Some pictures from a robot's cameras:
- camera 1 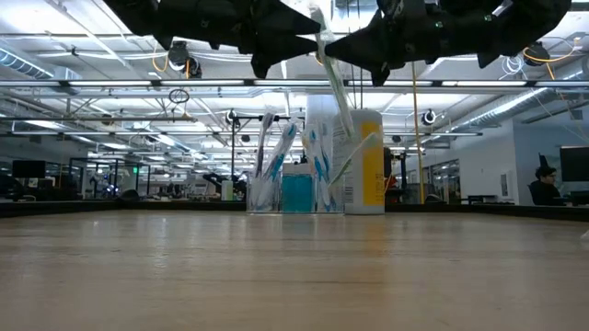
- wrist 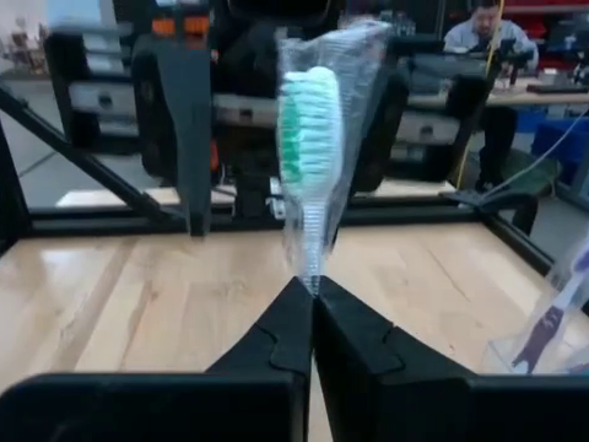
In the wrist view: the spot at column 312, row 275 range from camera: 99 millimeters
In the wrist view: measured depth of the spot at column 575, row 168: 2815 millimeters
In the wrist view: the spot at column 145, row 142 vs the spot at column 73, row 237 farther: The spot at column 73, row 237
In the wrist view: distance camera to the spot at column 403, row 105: 160 millimeters
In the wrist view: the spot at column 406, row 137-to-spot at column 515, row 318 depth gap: 260 millimeters
